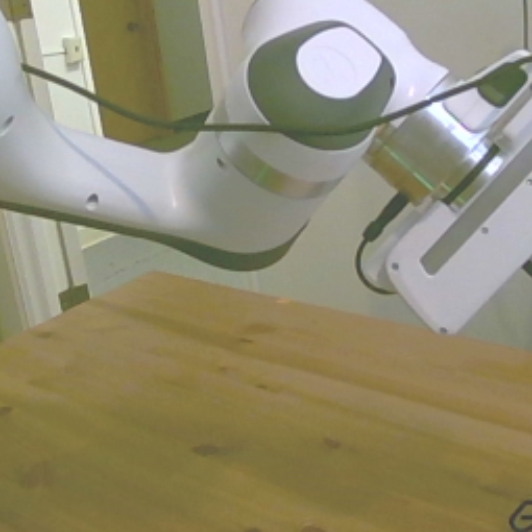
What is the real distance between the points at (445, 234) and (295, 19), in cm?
17.9
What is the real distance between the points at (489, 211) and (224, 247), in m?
0.181
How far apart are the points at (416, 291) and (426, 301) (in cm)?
1.0
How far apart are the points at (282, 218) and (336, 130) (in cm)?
7.9
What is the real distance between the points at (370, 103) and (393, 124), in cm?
5.9
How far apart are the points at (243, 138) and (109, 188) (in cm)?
9.6
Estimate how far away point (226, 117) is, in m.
0.496
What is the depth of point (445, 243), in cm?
56.4
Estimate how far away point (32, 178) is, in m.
0.476
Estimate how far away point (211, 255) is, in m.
0.555
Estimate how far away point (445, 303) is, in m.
0.565
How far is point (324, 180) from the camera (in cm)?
49.3
